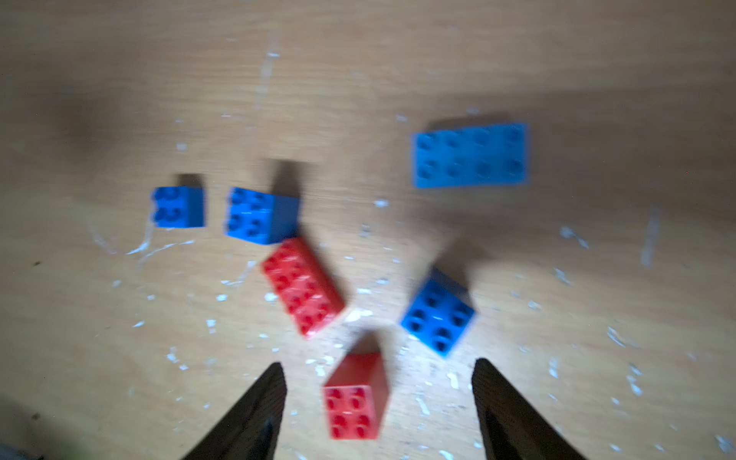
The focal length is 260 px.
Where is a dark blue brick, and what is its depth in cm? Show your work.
Location: (471, 155)
Edge pixels: (414, 158), (526, 153)
Size in the image = sqrt((526 - 414)^2 + (158 - 153)^2) = 112 px
Actual size ≈ 6.2 cm
Distance from the camera = focal length * actual size / size in the image = 260 * 6.2 / 112 = 14.4 cm
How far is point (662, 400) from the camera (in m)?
0.147
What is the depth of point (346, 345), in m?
0.196
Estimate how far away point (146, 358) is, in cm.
25.0
